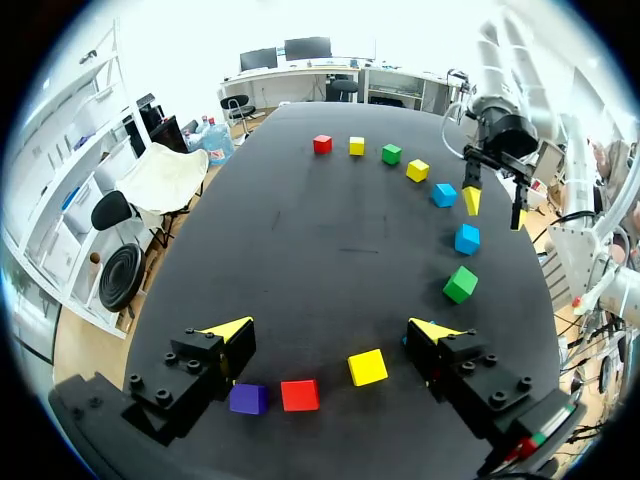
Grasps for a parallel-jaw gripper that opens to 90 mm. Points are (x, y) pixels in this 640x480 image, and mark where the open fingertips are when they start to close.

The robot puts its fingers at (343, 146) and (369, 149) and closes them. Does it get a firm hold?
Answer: Yes

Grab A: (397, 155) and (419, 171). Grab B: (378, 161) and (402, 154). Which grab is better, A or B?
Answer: B

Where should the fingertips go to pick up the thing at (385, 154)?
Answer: [[378, 152], [403, 164]]

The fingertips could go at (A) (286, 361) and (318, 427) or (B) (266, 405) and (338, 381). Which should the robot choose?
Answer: A

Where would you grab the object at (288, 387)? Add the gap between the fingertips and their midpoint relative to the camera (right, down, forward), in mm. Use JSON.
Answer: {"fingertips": [[276, 395], [329, 391]], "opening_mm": 54, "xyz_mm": [-27, 149, 169]}

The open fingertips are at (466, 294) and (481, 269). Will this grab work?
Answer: No

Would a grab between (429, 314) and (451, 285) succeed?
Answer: No

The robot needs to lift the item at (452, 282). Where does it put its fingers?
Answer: [[441, 280], [470, 298]]

